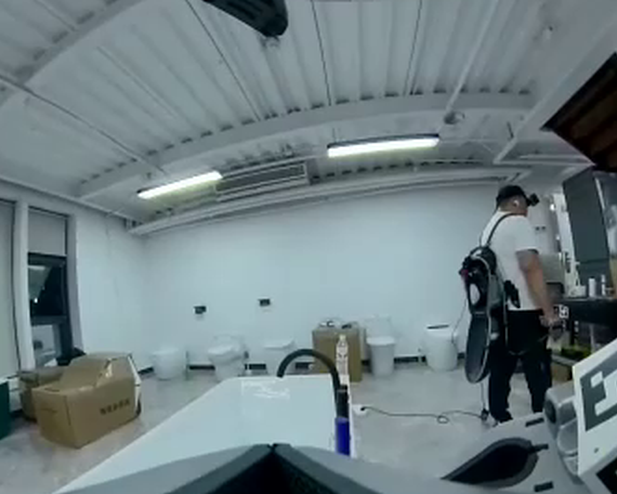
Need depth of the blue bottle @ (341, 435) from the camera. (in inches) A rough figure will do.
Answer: The camera is 20 in from the blue bottle @ (341, 435).
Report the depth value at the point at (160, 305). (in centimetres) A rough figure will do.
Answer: Close to 411 cm.
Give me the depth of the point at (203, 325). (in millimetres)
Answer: Around 3986 mm.
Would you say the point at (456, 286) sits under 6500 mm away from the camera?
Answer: yes
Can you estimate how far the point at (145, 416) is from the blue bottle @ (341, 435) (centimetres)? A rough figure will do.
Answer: The distance is about 251 cm.
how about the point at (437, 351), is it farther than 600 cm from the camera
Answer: no
